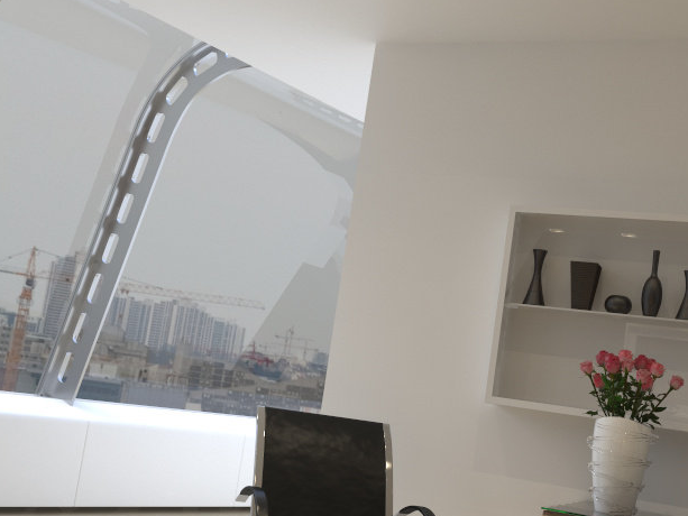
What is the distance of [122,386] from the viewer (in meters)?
7.52

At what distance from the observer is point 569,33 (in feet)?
15.5

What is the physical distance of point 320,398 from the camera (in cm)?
930

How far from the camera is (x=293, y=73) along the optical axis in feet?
19.6

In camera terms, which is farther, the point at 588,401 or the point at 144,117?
the point at 144,117

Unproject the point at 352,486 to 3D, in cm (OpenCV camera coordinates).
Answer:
(4, 100, 432)

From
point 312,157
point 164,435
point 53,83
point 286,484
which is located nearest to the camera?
point 286,484

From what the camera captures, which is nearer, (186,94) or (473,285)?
(473,285)

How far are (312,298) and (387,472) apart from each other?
14.5 feet

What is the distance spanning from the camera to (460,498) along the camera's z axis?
4639 millimetres

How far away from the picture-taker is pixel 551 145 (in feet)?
15.6

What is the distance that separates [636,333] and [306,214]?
4.45 meters

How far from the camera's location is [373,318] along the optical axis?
16.4 feet

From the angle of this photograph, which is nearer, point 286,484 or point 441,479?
point 286,484

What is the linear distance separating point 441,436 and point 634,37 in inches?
82.3

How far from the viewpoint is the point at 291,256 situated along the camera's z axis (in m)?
8.41

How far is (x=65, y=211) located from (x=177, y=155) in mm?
950

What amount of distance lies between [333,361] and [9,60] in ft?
9.22

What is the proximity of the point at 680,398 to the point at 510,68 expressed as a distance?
1811 millimetres

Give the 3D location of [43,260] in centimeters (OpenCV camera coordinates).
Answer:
(-201, 2, 668)

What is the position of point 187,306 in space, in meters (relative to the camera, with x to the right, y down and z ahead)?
(-1.21, 0.38, 7.74)

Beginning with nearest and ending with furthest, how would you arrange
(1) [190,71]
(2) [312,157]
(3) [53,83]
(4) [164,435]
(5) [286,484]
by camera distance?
(5) [286,484]
(3) [53,83]
(1) [190,71]
(4) [164,435]
(2) [312,157]

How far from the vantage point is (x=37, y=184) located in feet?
21.2
